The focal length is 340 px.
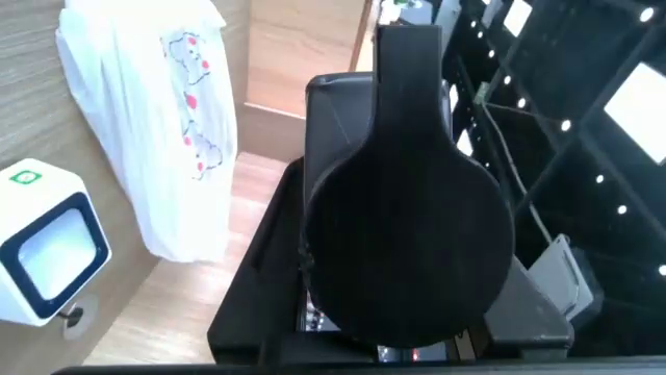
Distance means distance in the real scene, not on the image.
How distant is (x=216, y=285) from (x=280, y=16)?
577 mm

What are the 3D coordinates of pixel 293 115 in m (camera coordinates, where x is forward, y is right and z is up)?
(0.862, -0.097, 0.180)

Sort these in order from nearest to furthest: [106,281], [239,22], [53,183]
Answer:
[53,183], [106,281], [239,22]

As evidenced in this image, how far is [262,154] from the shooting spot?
36.75 inches

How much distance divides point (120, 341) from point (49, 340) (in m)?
0.114

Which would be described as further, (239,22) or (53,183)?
(239,22)

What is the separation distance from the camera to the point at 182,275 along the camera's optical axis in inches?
23.89

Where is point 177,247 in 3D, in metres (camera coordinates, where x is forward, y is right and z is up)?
(0.456, -0.209, -0.083)

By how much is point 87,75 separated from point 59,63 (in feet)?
0.084

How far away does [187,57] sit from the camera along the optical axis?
43.4cm

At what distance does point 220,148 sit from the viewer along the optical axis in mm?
536

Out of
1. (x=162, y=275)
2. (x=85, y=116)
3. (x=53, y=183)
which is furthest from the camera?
(x=162, y=275)

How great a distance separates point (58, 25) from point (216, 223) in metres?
0.315

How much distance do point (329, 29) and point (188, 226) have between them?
53.1 cm

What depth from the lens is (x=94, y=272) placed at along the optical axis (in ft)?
1.122

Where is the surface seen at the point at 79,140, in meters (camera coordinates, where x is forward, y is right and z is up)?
(0.369, -0.277, 0.050)

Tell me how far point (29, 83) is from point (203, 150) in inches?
9.90

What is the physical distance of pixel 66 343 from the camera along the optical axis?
0.430 metres

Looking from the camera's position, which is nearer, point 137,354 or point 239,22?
point 137,354

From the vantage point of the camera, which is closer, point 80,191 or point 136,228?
point 80,191

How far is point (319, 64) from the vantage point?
79.2cm

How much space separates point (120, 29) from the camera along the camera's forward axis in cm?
31.1

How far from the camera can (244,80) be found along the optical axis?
815 mm
